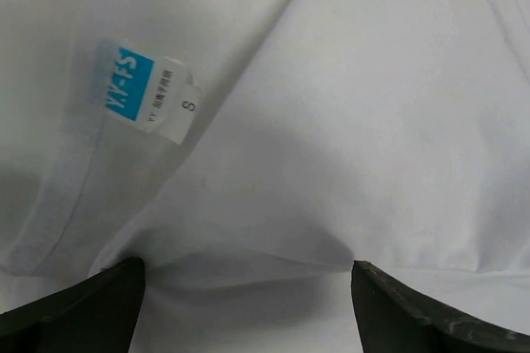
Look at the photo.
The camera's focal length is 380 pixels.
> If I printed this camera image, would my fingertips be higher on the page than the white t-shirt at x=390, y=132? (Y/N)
N
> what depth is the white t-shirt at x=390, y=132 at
14.3 centimetres
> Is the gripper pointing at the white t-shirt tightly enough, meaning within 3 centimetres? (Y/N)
N
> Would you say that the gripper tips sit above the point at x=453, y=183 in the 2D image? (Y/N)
N
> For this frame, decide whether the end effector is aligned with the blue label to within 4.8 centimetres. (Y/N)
N
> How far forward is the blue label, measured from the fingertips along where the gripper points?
3.0 centimetres
